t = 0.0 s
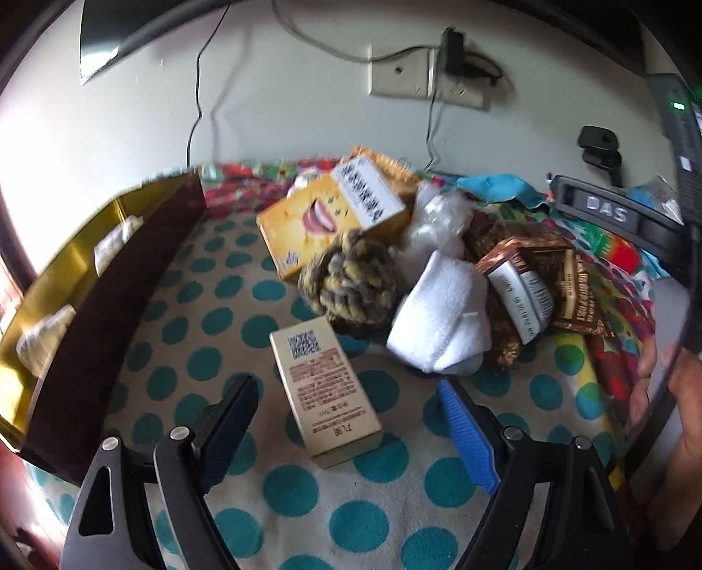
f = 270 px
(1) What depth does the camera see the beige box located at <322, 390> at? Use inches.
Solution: 4.2 inches
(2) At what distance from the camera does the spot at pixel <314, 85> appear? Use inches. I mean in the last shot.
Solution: 12.1 inches
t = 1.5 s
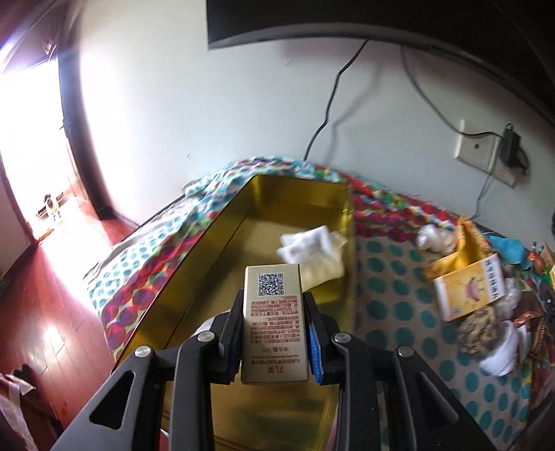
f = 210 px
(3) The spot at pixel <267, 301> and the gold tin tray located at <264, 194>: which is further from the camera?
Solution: the gold tin tray located at <264, 194>
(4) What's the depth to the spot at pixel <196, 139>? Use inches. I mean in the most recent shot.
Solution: 23.2 inches
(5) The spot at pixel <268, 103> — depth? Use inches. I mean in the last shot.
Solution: 16.8 inches
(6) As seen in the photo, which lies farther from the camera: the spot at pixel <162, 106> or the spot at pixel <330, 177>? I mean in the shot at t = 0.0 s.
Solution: the spot at pixel <162, 106>
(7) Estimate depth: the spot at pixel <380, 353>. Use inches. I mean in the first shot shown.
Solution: 6.0 inches
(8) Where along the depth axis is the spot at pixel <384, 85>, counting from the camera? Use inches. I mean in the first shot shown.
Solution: 11.6 inches
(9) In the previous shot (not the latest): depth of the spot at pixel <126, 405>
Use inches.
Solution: 4.7 inches
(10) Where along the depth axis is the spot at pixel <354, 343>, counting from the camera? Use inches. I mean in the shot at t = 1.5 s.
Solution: 2.9 inches
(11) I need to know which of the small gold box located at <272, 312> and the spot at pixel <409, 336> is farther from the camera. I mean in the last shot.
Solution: the spot at pixel <409, 336>
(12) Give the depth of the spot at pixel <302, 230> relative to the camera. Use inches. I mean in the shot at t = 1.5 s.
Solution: 12.0 inches
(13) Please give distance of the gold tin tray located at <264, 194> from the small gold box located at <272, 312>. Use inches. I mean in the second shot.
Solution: 10.8 inches
